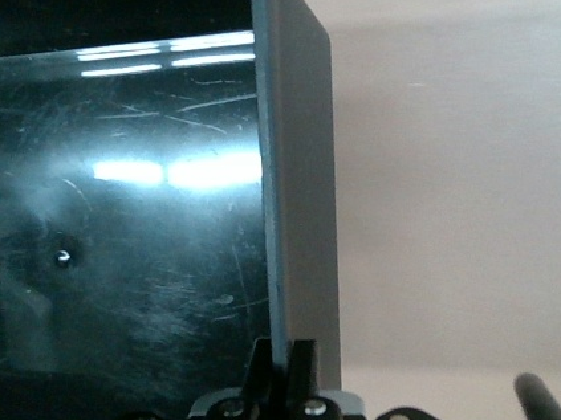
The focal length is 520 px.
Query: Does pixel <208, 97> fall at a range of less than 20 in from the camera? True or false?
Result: True.
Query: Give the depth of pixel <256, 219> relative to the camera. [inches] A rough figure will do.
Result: About 10 in.
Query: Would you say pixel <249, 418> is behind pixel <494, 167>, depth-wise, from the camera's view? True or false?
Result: False.
